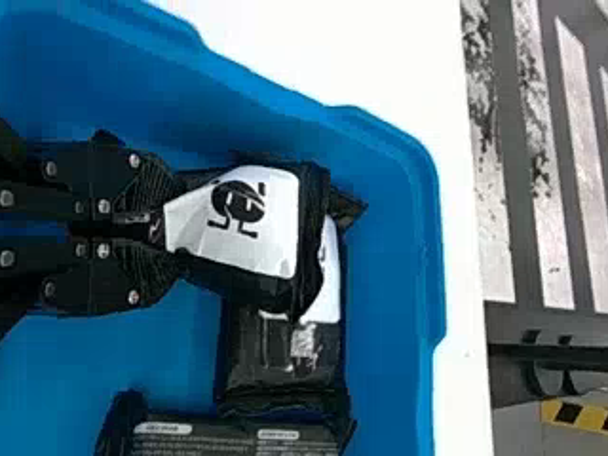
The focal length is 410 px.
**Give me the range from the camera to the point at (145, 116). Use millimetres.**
Around 200 mm.

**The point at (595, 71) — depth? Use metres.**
About 3.480 m from the camera.

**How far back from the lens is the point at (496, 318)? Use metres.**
Roughly 1.820 m from the viewpoint.

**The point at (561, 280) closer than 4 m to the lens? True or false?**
True.

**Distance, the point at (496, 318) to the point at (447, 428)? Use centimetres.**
Estimated: 168.1 cm.

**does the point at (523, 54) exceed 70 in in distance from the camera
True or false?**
True.

